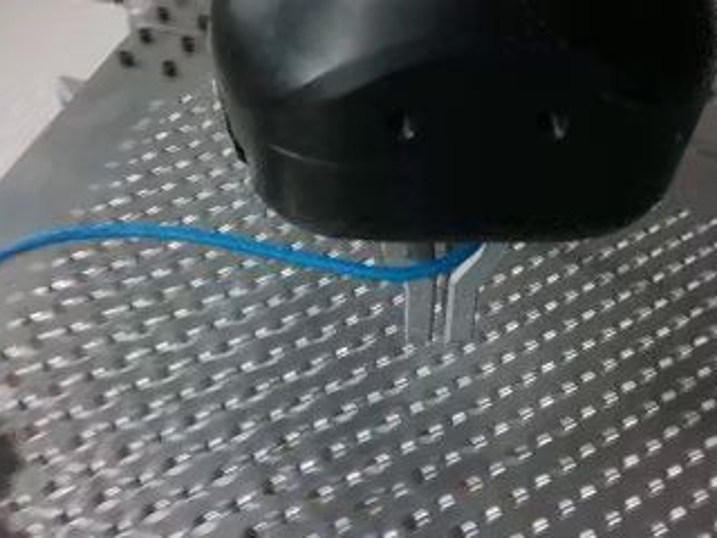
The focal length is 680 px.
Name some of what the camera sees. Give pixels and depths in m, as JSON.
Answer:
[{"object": "table", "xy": [601, 447], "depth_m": 0.309}]

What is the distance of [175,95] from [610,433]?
0.329 meters

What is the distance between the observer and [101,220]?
371 millimetres

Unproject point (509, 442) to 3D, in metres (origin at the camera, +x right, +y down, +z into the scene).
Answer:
(0.069, 0.079, 0.307)

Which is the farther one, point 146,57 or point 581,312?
point 146,57

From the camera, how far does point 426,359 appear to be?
1.090 feet

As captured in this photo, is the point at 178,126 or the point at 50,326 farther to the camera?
the point at 178,126

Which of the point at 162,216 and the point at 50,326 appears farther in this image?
the point at 162,216

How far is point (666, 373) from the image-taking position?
33.9 cm

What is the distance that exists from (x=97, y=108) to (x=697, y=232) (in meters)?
0.376

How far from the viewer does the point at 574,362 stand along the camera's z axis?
1.113ft

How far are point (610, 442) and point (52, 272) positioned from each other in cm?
28.3

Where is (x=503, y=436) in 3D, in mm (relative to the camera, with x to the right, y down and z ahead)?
(66, 77, 308)

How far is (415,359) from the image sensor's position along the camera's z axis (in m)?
0.332

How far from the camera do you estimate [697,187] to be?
441 millimetres

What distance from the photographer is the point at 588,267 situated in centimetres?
38.3

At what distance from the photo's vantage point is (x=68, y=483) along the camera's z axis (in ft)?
0.915

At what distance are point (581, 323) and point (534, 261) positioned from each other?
4.8cm
